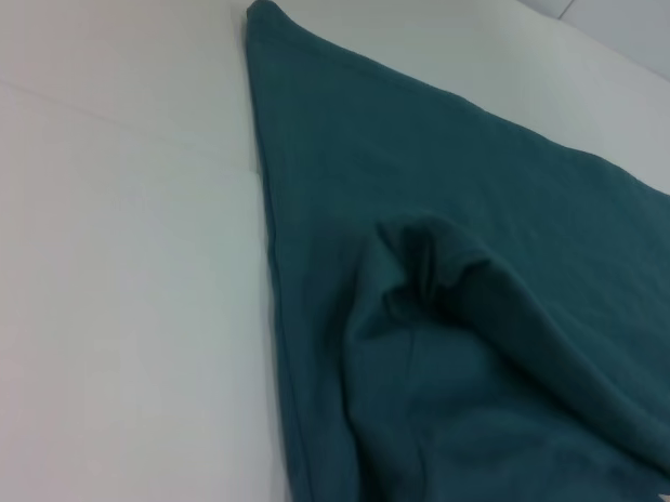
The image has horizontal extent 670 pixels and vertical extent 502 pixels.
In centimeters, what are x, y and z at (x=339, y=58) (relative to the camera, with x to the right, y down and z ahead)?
(0.3, -13.0, 44.9)

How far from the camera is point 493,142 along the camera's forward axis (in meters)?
0.487

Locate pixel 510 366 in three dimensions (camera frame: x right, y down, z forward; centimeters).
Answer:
(8.1, 5.3, 30.6)

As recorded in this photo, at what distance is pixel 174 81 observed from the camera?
0.341 meters

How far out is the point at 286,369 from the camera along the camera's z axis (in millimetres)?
245

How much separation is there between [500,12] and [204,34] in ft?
1.557

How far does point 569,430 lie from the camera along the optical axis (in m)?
0.299

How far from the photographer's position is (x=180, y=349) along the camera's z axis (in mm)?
228

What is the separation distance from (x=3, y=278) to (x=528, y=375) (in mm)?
221

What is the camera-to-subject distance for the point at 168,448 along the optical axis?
0.659 ft

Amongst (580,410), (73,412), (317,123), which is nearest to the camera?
(73,412)

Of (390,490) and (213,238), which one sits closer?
(390,490)

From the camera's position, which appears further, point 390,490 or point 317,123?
point 317,123

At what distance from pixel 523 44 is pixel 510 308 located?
19.89 inches

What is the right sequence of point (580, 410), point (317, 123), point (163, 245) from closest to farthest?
point (163, 245) → point (580, 410) → point (317, 123)

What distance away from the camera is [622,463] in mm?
302

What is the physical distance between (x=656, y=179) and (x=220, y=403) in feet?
1.754

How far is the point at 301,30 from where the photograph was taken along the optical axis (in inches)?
17.55

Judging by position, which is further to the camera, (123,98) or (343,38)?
(343,38)

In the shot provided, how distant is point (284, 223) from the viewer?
0.300 meters

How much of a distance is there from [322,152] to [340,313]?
116 mm

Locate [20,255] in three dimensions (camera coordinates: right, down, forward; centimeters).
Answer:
(-10.6, 0.2, 22.3)
